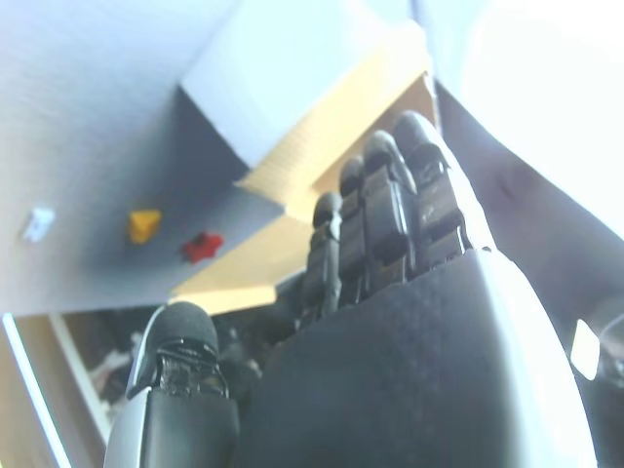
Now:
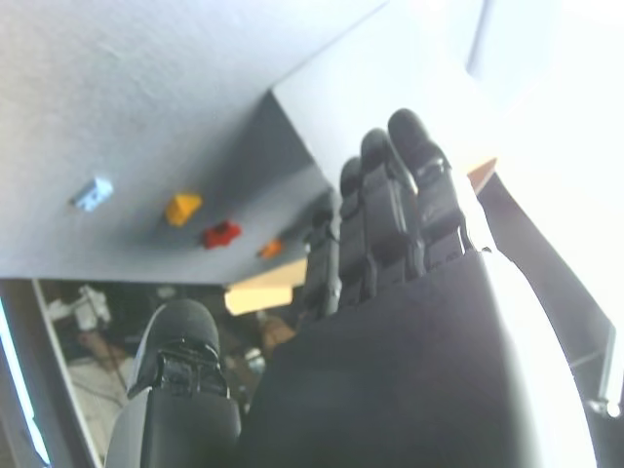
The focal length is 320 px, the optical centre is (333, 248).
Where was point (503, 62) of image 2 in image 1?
[447, 2]
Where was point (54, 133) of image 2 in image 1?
out of view
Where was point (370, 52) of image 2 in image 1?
[266, 18]
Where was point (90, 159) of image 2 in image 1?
[20, 190]
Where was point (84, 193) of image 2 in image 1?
[27, 225]
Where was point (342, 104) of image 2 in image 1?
[246, 80]
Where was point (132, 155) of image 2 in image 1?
[62, 179]
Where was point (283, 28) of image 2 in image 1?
[165, 16]
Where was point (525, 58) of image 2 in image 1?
out of view
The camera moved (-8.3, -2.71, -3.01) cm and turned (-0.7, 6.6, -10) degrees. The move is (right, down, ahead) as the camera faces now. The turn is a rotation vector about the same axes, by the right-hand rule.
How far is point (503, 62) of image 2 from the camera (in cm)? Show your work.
Same point in image 1: (447, 2)
Lens distortion: small
Without the rotation = (447, 2) rotated by (0.7, -6.6, 10) degrees = (447, 26)
Parallax in x = 447 - 503 = -56 px
Pixels from centre = 447 - 333 = 114 px
Depth = (focal length · move right - pixels from centre · move ahead) / parallax = (320 · (-8.3) - 114 · (-3.01)) / (-56) = (-2656 - (-343.14)) / (-56) = -2312.86 / (-56) = 41.3 cm
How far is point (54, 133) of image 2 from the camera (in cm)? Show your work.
Same point in image 1: out of view, so can't triangulate
Depth ≈ 23.2 cm
